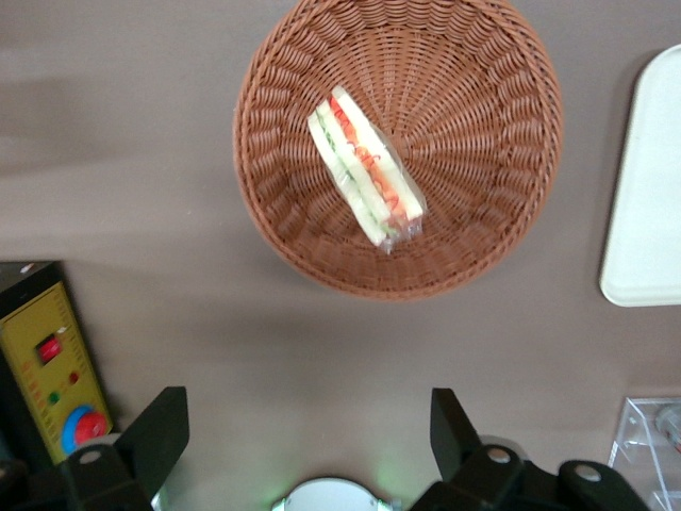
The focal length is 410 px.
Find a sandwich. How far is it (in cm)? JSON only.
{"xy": [365, 171], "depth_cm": 33.2}
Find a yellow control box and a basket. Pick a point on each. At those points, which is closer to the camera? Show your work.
Yellow control box: pixel (48, 367), depth ≈ 46.2 cm
Basket: pixel (479, 117), depth ≈ 39.1 cm
Depths: 39.1 < 46.2
Answer: basket
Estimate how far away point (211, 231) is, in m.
0.468
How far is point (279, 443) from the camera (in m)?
0.593
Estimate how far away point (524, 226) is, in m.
0.389
